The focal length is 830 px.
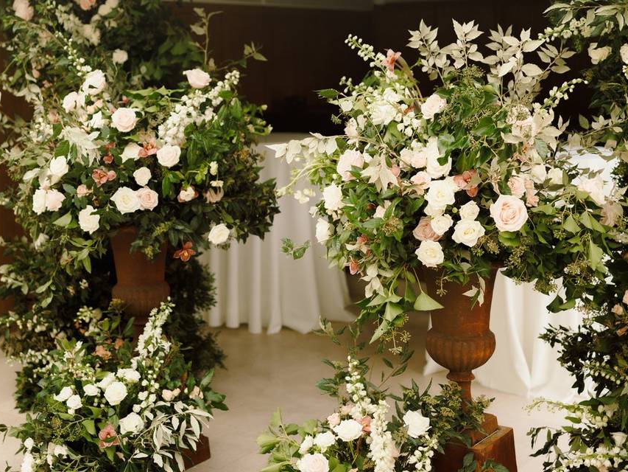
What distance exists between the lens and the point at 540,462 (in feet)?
9.29

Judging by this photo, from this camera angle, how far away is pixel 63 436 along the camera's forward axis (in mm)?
2408

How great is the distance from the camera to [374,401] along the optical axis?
2.28 meters

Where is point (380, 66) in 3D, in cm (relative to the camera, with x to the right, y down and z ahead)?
(17, -44, 215)

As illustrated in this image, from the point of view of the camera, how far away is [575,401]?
3.37m

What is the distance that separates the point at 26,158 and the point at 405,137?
1.36 m

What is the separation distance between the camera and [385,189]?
1922 mm

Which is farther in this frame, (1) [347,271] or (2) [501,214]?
(1) [347,271]

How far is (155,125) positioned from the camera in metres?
2.67

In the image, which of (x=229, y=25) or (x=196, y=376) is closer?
(x=196, y=376)

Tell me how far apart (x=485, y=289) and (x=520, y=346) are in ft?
4.71

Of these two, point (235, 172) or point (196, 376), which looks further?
point (196, 376)

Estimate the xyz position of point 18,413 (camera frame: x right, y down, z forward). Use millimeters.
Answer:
(-1202, 721, 3354)

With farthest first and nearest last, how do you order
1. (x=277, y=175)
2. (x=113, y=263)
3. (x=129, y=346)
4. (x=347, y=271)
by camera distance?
(x=347, y=271) → (x=277, y=175) → (x=113, y=263) → (x=129, y=346)

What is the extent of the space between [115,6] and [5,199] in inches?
34.6

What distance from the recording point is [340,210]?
2051mm

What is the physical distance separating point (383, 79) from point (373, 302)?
0.63 metres

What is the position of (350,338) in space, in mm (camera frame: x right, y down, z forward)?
(187, 530, 4290)

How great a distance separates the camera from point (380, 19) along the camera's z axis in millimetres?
7484

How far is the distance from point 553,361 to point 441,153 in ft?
6.05

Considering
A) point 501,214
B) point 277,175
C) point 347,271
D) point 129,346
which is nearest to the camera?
point 501,214

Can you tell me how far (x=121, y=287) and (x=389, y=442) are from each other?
130cm

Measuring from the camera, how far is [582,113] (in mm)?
6524
